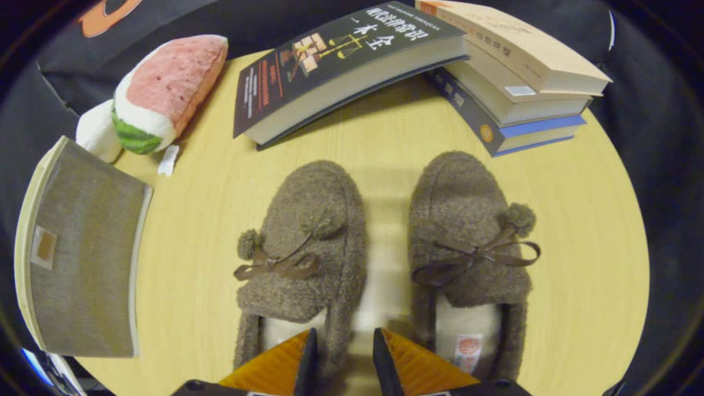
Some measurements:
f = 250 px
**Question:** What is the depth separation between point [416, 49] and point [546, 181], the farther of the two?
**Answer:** 3.4 cm.

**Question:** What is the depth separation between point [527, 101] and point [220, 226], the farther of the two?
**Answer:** 5.5 cm.

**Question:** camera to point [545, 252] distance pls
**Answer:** 18.9 cm.

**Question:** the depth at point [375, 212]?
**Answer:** 22.6 cm.

